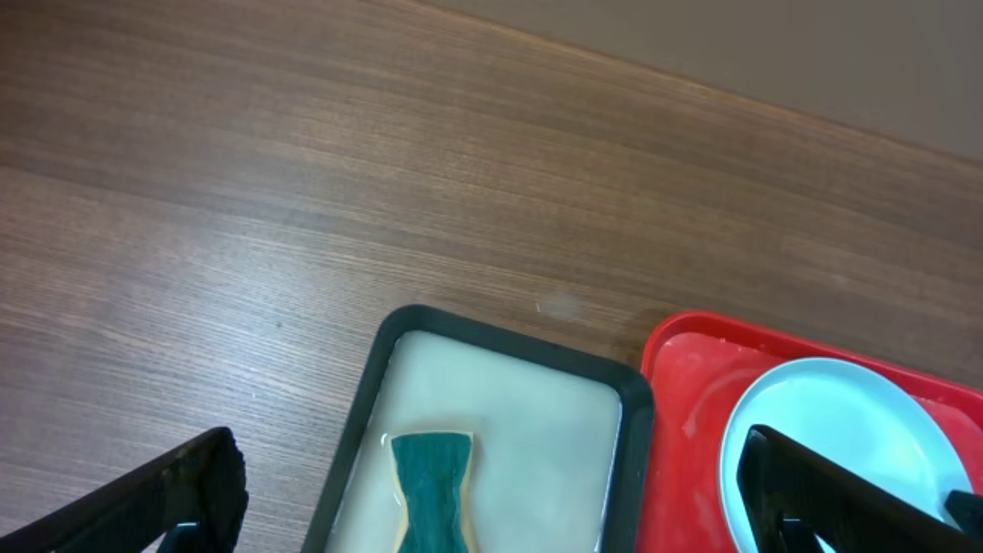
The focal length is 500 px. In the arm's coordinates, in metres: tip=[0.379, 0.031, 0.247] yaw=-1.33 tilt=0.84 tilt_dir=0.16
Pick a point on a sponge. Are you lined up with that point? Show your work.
Sponge: pixel (432, 453)
Going straight down, the gripper lands at: (452, 467)
Offset right in the image ≈ -0.012 m
Offset up in the image ≈ 0.008 m
Image right, in the arm's axes = (cos(yaw), sin(yaw)) = (cos(-1.33), sin(-1.33)) = (0.238, -0.971)
Image up, in the arm's axes = (-sin(yaw), cos(yaw)) = (0.971, 0.238)
Move = offset right × image right + offset up × image up = -0.012 × (0.238, -0.971) + 0.008 × (0.971, 0.238) = (0.005, 0.014) m
Goal = tip + move = (0.379, 0.031) + (0.005, 0.014) = (0.384, 0.045) m
Distance to move = √(0.005² + 0.014²) = 0.015 m
Lined up (within 0.02 m)? 0.015 < 0.02, so yes
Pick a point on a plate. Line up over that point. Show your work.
Plate: pixel (824, 400)
Going straight down, the gripper lands at: (452, 467)
Offset right in the image ≈ 0.275 m
Offset up in the image ≈ 0.050 m
Image right, in the arm's axes = (cos(yaw), sin(yaw)) = (cos(-1.33), sin(-1.33)) = (0.238, -0.971)
Image up, in the arm's axes = (-sin(yaw), cos(yaw)) = (0.971, 0.238)
Move = offset right × image right + offset up × image up = 0.275 × (0.238, -0.971) + 0.050 × (0.971, 0.238) = (0.114, -0.255) m
Goal = tip + move = (0.379, 0.031) + (0.114, -0.255) = (0.493, -0.224) m
Distance to move = √(0.114² + (-0.255)²) = 0.279 m
Lined up already (within 0.02 m)? 0.279 ≥ 0.02, so no
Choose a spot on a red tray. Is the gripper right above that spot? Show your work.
Red tray: pixel (711, 352)
Going straight down, the gripper lands at: (452, 467)
Offset right in the image ≈ 0.196 m
Offset up in the image ≈ 0.085 m
Image right, in the arm's axes = (cos(yaw), sin(yaw)) = (cos(-1.33), sin(-1.33)) = (0.238, -0.971)
Image up, in the arm's axes = (-sin(yaw), cos(yaw)) = (0.971, 0.238)
Move = offset right × image right + offset up × image up = 0.196 × (0.238, -0.971) + 0.085 × (0.971, 0.238) = (0.129, -0.170) m
Goal = tip + move = (0.379, 0.031) + (0.129, -0.170) = (0.508, -0.139) m
Distance to move = √(0.129² + (-0.170)²) = 0.213 m
Lined up (within 0.02 m)? 0.213 ≥ 0.02, so no
